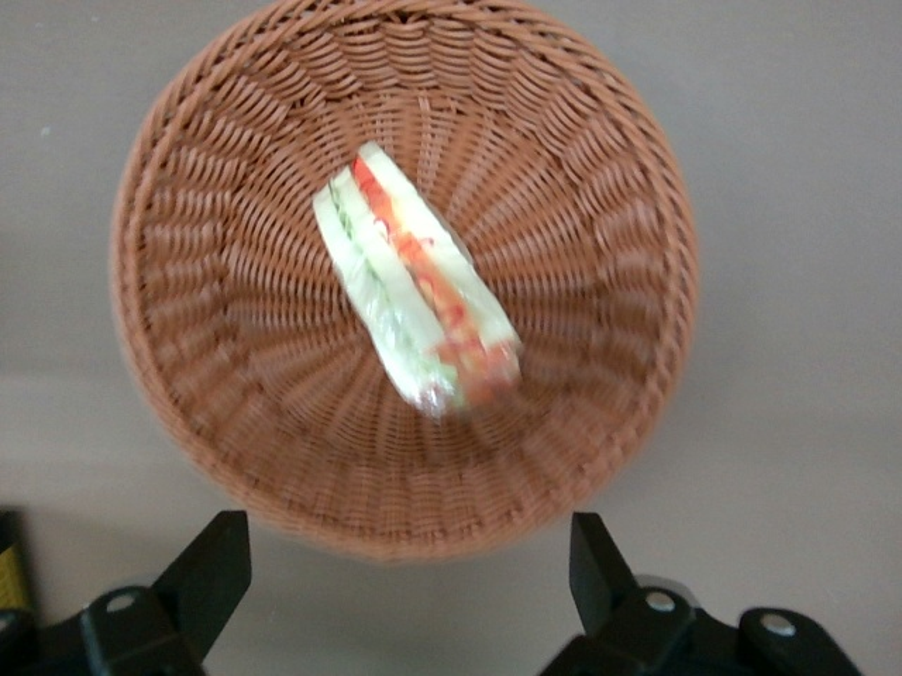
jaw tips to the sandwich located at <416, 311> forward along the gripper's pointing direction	5.9 cm
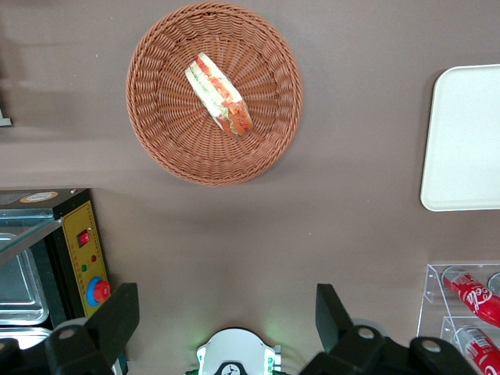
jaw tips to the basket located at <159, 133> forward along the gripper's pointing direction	40.9 cm
